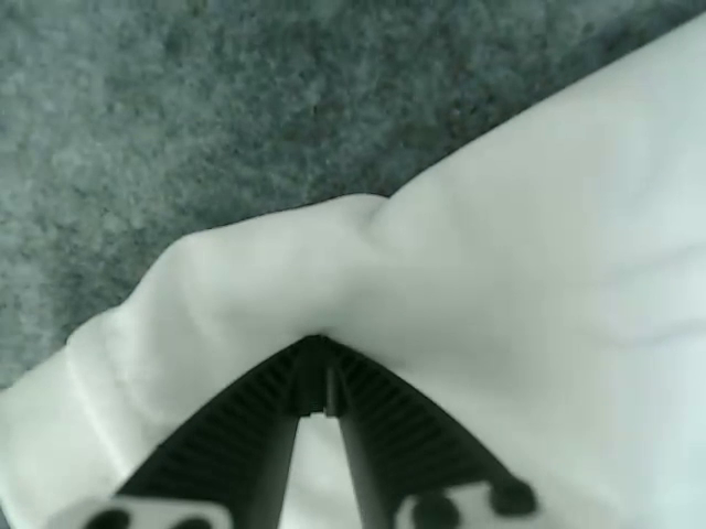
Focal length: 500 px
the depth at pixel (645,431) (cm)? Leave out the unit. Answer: 13.9
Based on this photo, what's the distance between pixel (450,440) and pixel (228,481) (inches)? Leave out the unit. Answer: 1.8
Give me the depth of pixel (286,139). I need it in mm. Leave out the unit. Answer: 104
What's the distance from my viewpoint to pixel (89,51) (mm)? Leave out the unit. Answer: 96
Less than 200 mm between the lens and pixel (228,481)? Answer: yes
